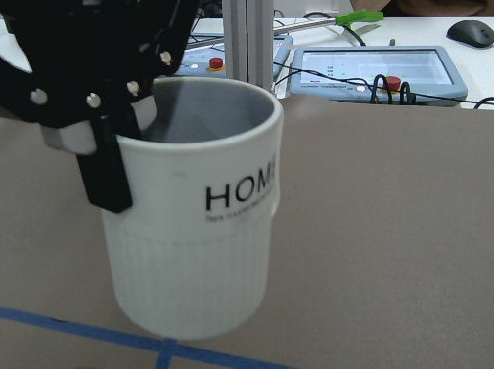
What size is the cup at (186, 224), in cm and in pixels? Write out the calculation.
True span ≈ 13.1 cm
Edges: (170, 337), (209, 79)
Span in the image = √((209 - 170)² + (337 - 79)²) = 261 px
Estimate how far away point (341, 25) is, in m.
1.103
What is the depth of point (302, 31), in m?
1.143
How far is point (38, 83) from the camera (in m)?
0.172
